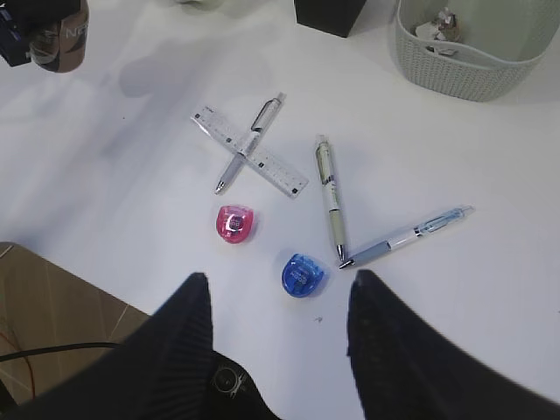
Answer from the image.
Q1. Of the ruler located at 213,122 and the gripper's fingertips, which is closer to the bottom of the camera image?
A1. the gripper's fingertips

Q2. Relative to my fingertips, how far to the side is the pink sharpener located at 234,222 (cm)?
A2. 4.2 cm to the left

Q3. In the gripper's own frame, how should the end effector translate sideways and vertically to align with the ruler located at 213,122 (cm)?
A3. 7.0 cm to the left, then 6.4 cm down

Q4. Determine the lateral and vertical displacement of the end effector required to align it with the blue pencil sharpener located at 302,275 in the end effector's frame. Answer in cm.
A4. 2.9 cm to the right, then 18.1 cm down

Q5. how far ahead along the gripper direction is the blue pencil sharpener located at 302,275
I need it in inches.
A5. 10.2 in

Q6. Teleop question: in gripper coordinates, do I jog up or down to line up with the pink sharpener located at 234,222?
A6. down

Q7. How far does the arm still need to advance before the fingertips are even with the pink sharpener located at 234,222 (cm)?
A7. 31.0 cm

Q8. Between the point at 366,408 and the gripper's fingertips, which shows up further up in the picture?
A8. the gripper's fingertips

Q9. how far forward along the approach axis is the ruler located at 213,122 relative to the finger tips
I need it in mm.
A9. 408 mm

